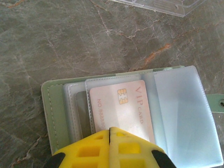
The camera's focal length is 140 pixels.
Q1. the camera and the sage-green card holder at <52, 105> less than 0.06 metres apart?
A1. No

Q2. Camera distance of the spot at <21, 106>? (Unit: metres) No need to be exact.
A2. About 0.08 metres

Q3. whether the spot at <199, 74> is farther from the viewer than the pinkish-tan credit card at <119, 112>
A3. Yes

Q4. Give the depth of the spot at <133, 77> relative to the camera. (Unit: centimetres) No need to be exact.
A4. About 11 centimetres

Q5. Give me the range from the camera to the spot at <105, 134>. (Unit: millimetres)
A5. About 81 millimetres

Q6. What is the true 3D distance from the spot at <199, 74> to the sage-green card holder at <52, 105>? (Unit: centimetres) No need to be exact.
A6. About 20 centimetres

